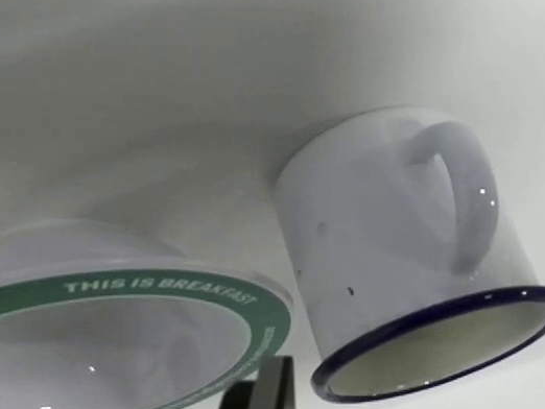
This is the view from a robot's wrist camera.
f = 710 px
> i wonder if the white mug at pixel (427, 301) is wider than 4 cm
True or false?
True
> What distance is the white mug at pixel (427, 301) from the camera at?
22 cm or so.
